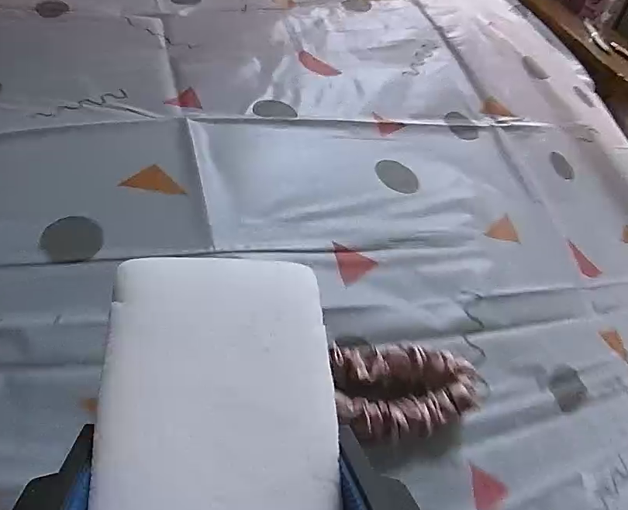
The distance from the camera to the spot at pixel column 244, row 229 is 241 mm.
A straight line from the spot at pixel column 520, row 282 to the spot at pixel column 516, row 60 would be 260 mm long.
Looking through the camera, the spot at pixel column 520, row 282 is about 280 mm away.
